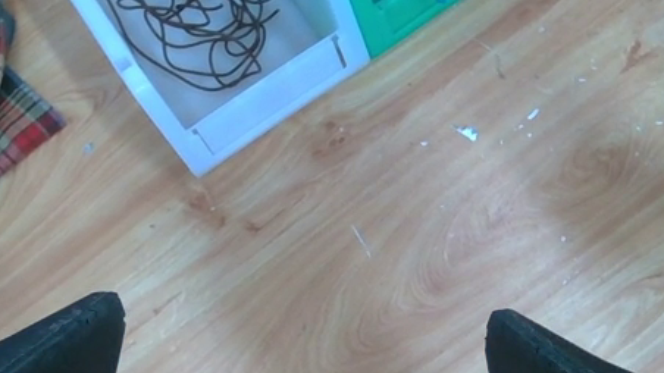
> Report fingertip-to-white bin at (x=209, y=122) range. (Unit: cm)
21.5 cm.
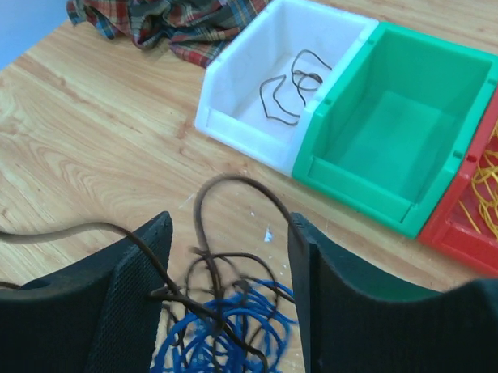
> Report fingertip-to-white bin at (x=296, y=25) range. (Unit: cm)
33.4 cm.
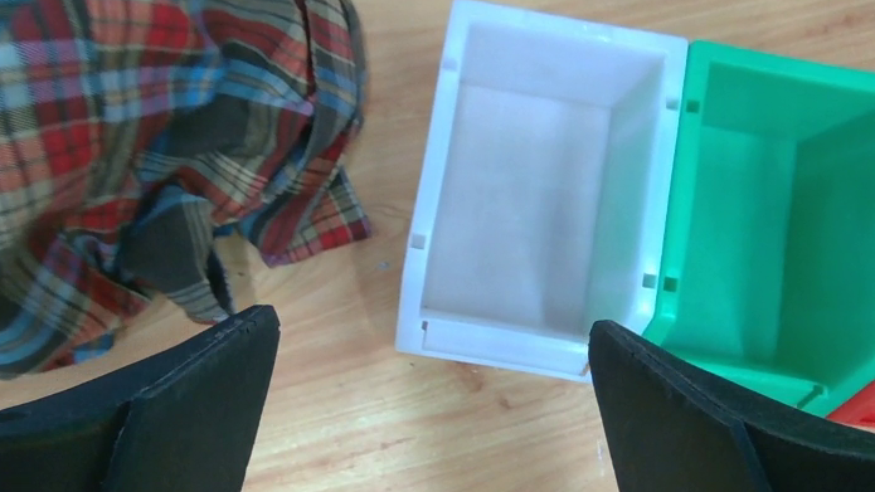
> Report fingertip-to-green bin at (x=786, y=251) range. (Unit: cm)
29.2 cm.
